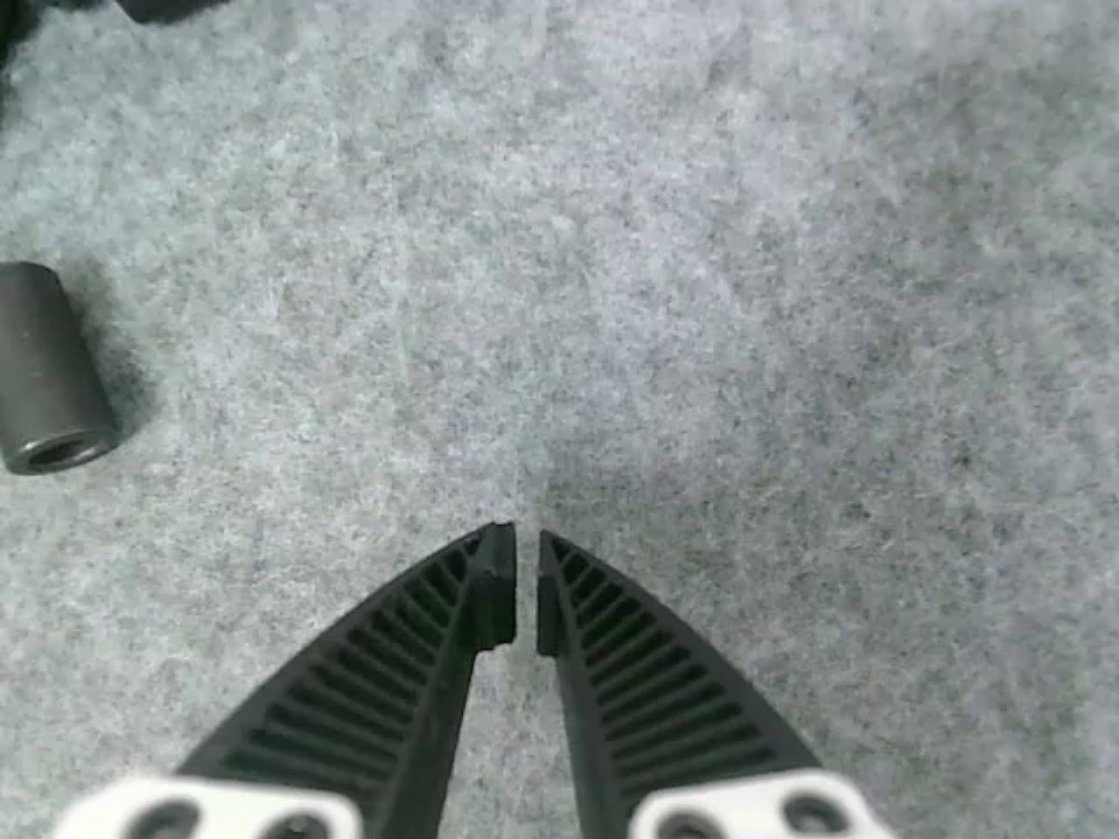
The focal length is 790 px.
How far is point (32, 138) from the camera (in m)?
0.151
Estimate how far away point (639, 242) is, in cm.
14.2
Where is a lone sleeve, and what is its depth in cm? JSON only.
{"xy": [53, 394], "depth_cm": 13.5}
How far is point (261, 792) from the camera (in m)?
0.074
